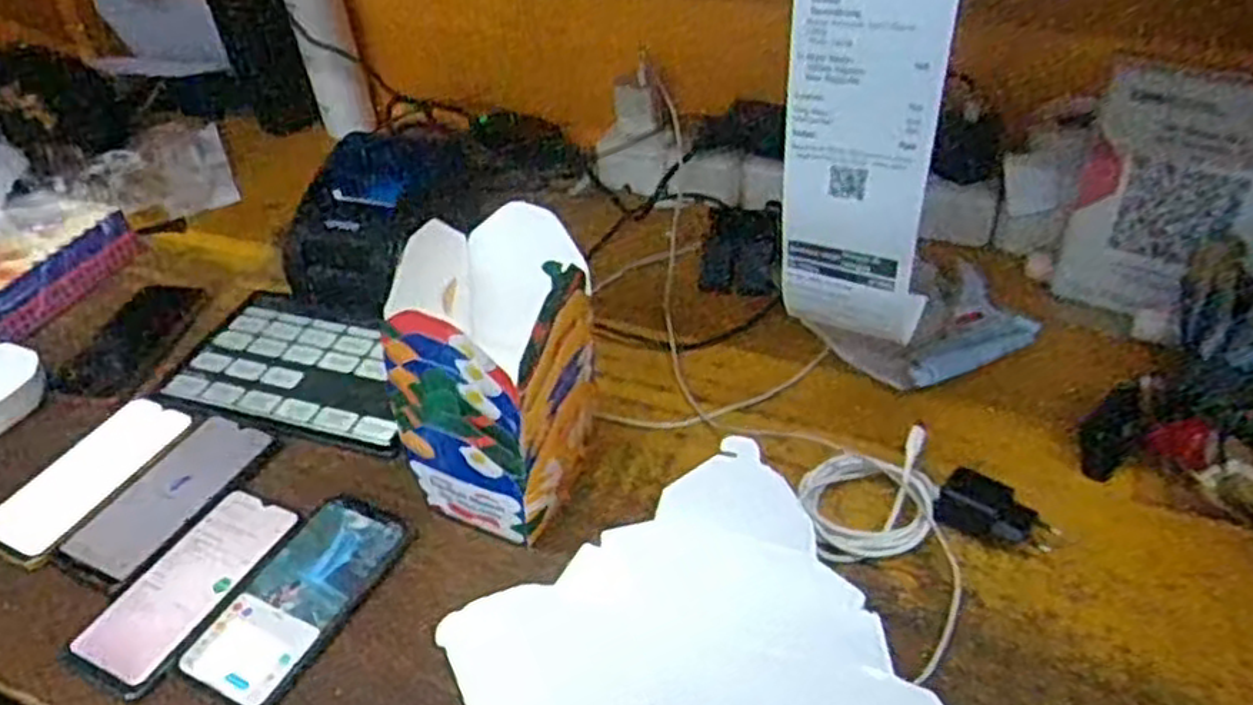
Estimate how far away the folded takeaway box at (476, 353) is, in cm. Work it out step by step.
Edges: (511, 201), (522, 545)
True size across the line of sight ~ 23.2 cm
Apparent size = sqrt((522 - 511)**2 + (545 - 201)**2) = 344 px
Focal length ~ 930 px
Distance from the camera = focal length * true size / apparent size = 930 * 23.2 / 344 = 62.7 cm
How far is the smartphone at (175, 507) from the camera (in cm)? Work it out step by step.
Edges: (84, 571), (250, 428)
True size across the line of sight ~ 17.1 cm
Apparent size = sqrt((250 - 84)**2 + (571 - 428)**2) = 219 px
Distance from the camera = focal length * true size / apparent size = 930 * 17.1 / 219 = 72.6 cm
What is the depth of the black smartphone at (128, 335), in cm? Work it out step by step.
Edges: (79, 397), (192, 287)
True size across the line of sight ~ 15.3 cm
Apparent size = sqrt((192 - 79)**2 + (397 - 287)**2) = 158 px
Distance from the camera = focal length * true size / apparent size = 930 * 15.3 / 158 = 90.1 cm
